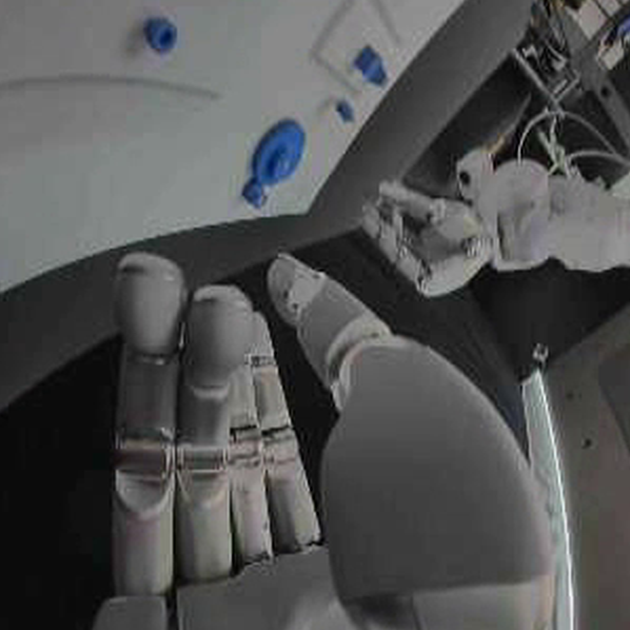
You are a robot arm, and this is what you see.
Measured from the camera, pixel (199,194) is 231 mm away.
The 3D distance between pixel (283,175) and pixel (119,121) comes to 169 mm.
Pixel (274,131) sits 242 mm from the camera.
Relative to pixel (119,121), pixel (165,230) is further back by 100 mm.
